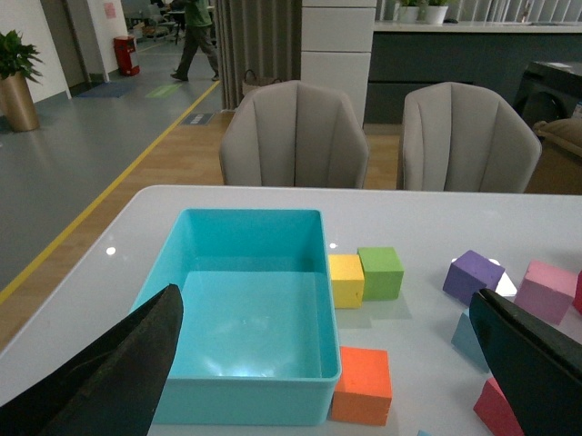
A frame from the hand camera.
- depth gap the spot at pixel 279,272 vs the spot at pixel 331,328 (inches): 8.5
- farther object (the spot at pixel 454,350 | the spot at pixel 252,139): spot at pixel 252,139
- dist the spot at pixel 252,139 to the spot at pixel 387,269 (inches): 23.4
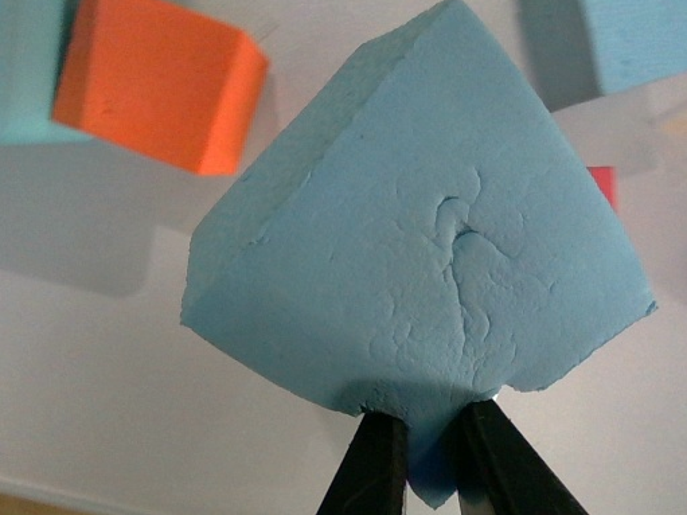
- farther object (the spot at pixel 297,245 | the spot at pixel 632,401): spot at pixel 632,401
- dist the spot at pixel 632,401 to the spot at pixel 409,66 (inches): 11.6
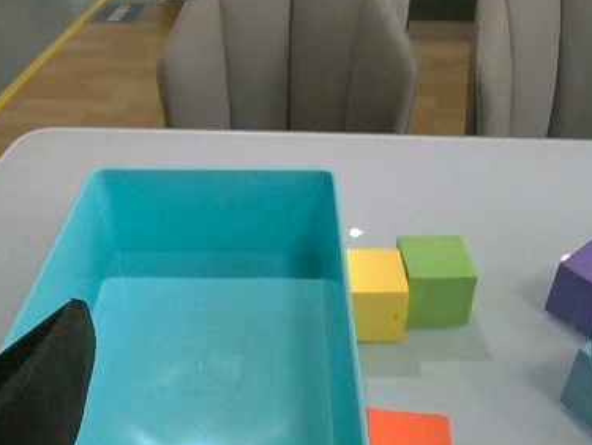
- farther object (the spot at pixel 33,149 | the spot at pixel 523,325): spot at pixel 33,149
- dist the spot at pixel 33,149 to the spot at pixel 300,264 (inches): 18.5
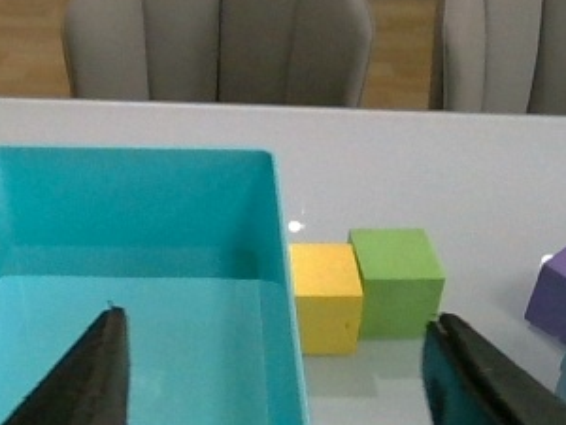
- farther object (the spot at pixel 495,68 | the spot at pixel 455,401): spot at pixel 495,68
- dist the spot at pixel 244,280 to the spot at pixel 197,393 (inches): 5.0
